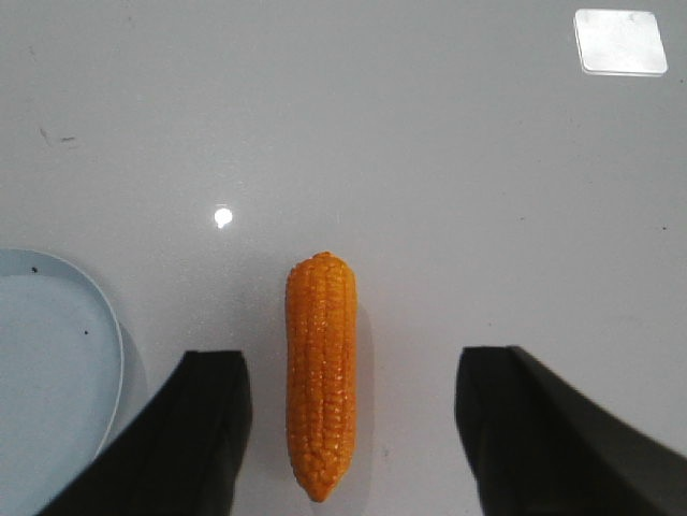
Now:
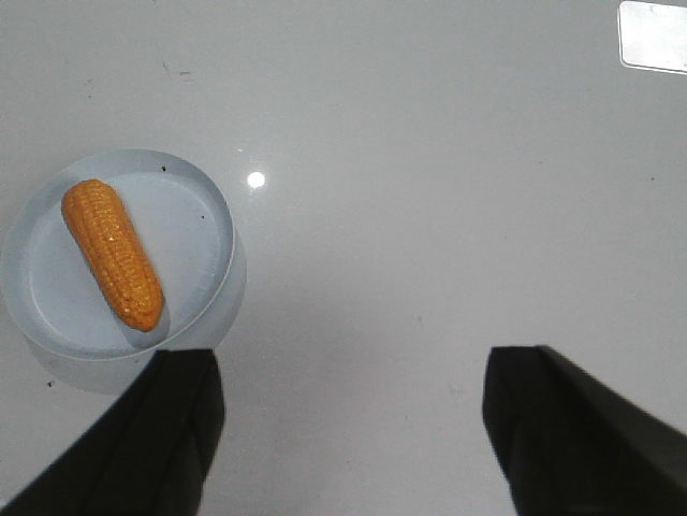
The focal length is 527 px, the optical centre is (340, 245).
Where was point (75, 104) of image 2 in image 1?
out of view
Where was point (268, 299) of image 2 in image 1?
hidden
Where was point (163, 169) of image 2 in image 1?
[34, 271]
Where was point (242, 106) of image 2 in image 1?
[141, 178]
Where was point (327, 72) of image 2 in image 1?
[249, 126]
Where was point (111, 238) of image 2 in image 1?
out of view
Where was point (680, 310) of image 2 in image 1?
out of view
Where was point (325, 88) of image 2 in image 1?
[247, 146]
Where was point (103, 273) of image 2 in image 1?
out of view
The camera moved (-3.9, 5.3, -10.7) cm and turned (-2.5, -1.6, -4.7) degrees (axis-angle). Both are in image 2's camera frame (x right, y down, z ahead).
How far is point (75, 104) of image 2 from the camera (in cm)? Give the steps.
Match in image 1: out of view, so can't triangulate
Estimated depth: about 50.6 cm
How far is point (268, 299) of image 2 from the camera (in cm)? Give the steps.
Match in image 1: hidden, so can't triangulate
Estimated depth: about 42.8 cm
